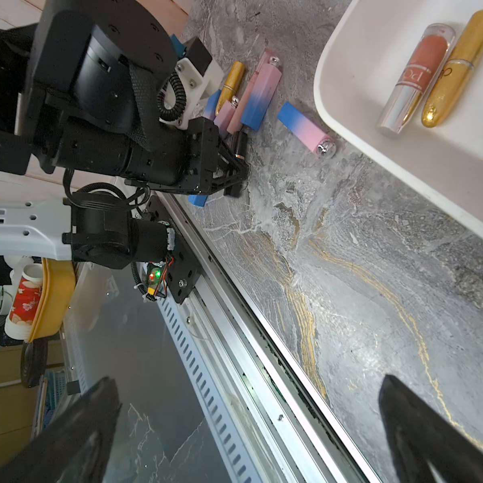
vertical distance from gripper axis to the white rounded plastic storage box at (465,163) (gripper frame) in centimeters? up: 4.6cm
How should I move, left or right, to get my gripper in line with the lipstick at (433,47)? right
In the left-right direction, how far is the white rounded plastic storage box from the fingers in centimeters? right: 15.4cm
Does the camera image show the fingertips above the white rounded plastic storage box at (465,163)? no
